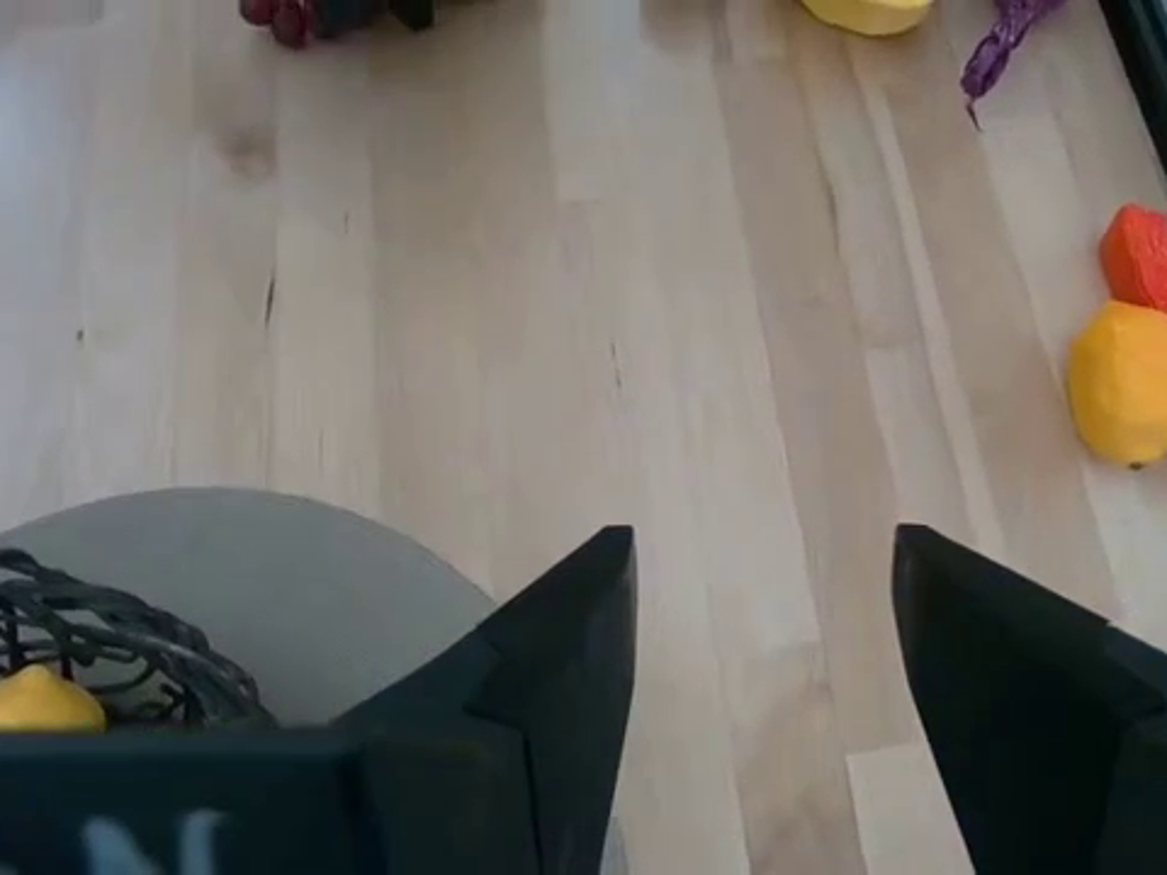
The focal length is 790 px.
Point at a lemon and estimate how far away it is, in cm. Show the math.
Pixel: (1134, 377)
Edge pixels: (1134, 305), (1134, 465)
Span in the image = 465 − 305 = 160 px
True span ≈ 7.5 cm
Distance = focal length × true span / span in the image = 790 × 7.5 / 160 = 37.0 cm
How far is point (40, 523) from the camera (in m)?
0.336
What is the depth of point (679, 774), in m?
0.326
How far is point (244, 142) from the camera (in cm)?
40.2
